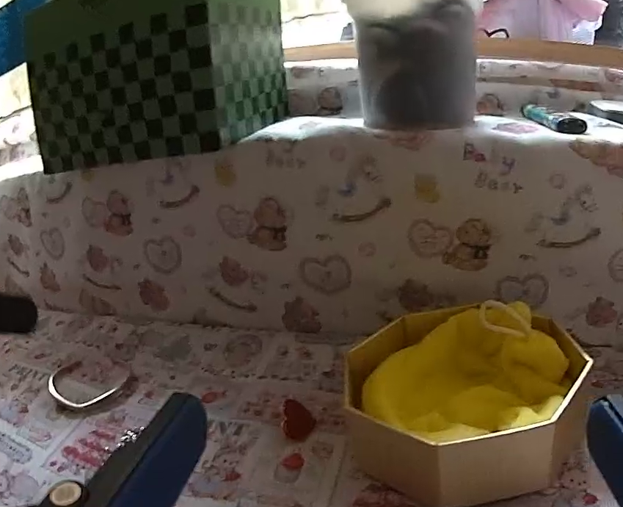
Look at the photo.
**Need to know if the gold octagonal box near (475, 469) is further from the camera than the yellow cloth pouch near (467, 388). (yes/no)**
No

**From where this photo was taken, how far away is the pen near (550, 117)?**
About 9.9 inches

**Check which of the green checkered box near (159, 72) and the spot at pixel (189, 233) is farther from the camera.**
The spot at pixel (189, 233)

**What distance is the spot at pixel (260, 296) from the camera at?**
About 13.0 inches

